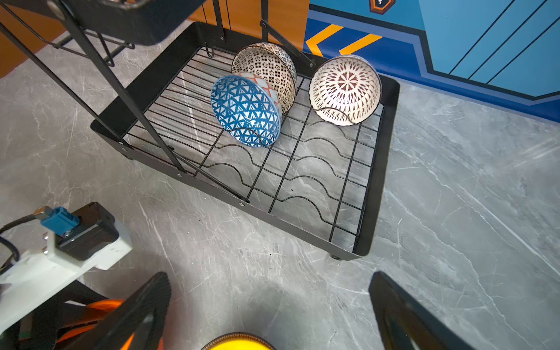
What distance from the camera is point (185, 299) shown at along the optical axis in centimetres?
25.8

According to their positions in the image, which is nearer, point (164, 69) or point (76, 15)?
point (76, 15)

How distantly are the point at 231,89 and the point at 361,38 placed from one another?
0.323 m

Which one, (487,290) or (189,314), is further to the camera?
(487,290)

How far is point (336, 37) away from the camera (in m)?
0.448

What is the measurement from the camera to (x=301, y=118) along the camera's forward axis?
380mm

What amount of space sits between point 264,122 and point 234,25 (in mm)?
336

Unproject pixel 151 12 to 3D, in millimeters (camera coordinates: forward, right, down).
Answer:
(96, -65, -77)

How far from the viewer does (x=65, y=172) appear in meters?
0.319

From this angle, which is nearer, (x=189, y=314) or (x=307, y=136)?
(x=189, y=314)

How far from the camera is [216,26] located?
0.383m

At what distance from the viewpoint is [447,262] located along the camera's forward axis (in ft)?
0.959

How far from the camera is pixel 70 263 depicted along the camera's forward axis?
0.147 meters

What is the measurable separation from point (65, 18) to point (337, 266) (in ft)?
1.099

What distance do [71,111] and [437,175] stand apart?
690 millimetres

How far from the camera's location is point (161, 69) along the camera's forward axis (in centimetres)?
35.5

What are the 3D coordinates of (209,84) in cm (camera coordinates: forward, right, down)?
(41.0, -15.1, -17.9)

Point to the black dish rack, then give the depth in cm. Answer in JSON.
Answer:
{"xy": [376, 182], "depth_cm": 28.9}
